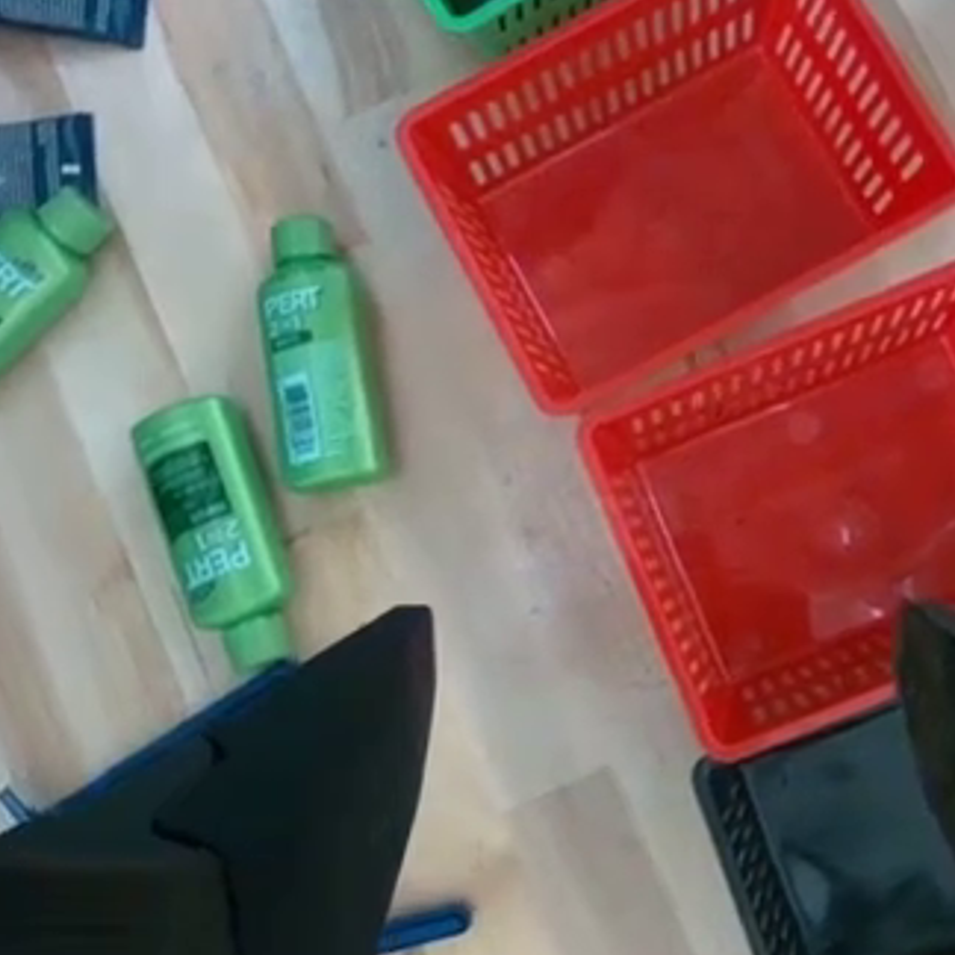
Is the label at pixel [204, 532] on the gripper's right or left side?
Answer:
Left
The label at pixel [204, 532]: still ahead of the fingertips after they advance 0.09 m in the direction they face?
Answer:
Yes
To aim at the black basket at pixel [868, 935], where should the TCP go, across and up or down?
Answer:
0.083 m right, 0.202 m down
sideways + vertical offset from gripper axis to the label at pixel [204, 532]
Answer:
0.147 m left, 0.074 m down
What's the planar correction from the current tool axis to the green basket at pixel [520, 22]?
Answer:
0.036 m left, 0.092 m up
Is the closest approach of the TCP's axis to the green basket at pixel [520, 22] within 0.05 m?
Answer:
No
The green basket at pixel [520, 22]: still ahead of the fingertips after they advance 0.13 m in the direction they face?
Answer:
Yes
